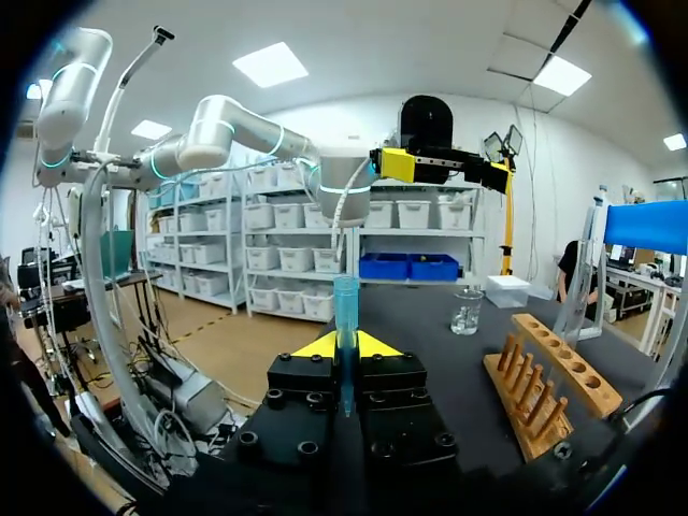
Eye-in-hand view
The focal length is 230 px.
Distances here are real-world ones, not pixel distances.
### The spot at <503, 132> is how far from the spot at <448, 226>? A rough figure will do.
I get 157 centimetres.

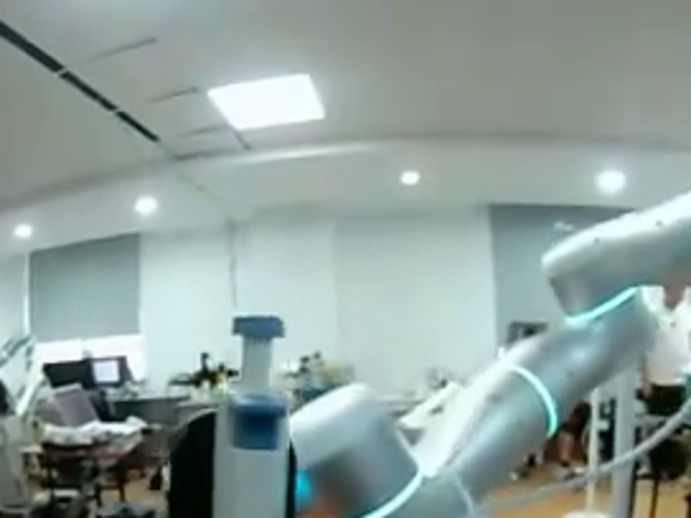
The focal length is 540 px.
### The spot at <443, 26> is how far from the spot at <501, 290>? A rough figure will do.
I get 339 centimetres.

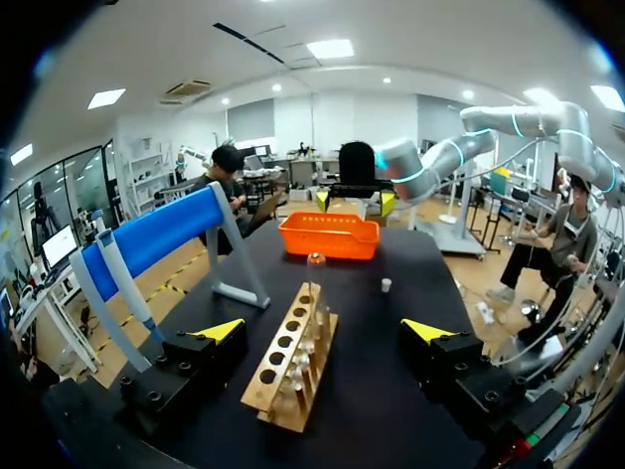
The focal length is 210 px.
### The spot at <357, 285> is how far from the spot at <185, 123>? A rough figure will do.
I get 570 centimetres.

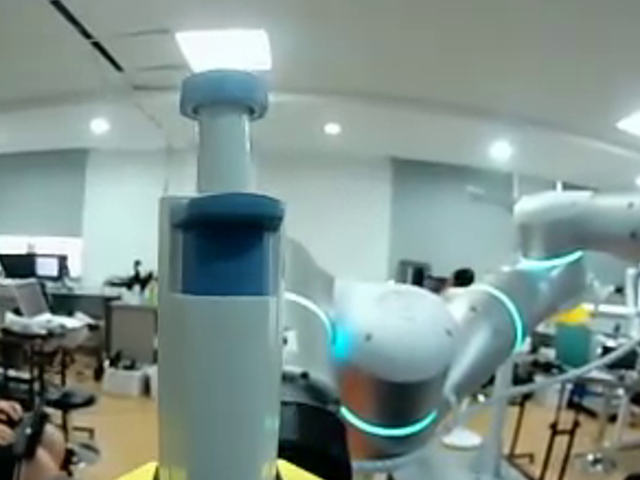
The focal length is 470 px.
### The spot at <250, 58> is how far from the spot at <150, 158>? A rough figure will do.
I get 270 centimetres.

